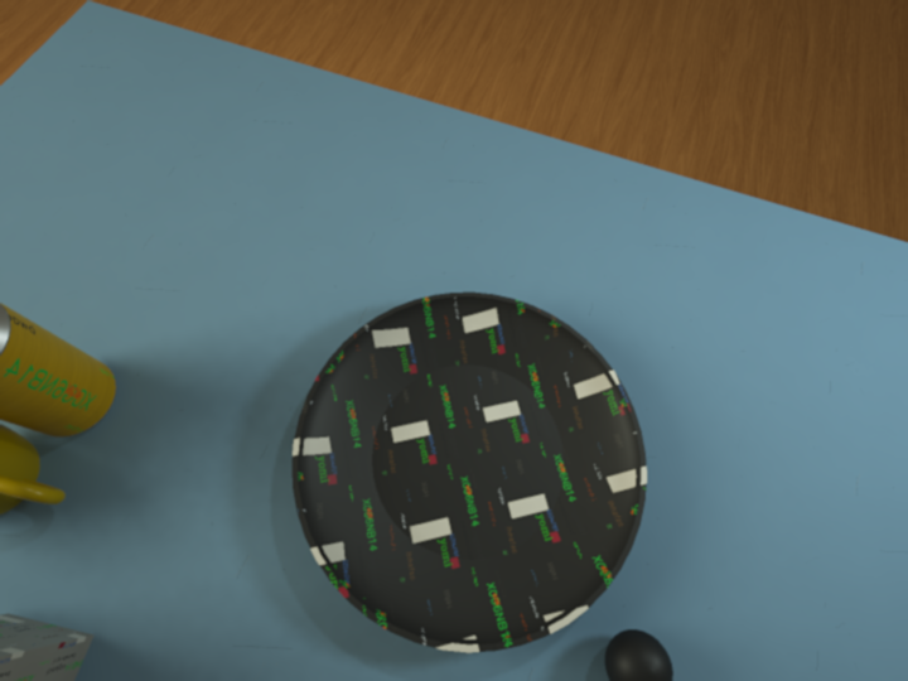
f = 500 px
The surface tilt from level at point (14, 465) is 85 degrees.
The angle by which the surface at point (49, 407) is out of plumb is 0 degrees.
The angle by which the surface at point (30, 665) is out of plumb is 0 degrees.
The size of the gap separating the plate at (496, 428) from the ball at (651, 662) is 2.8 centimetres.
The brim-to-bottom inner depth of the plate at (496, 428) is 3.0 centimetres.
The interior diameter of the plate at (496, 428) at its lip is 25.5 centimetres.
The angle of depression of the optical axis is 67 degrees.
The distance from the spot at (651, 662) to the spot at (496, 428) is 18.6 centimetres.
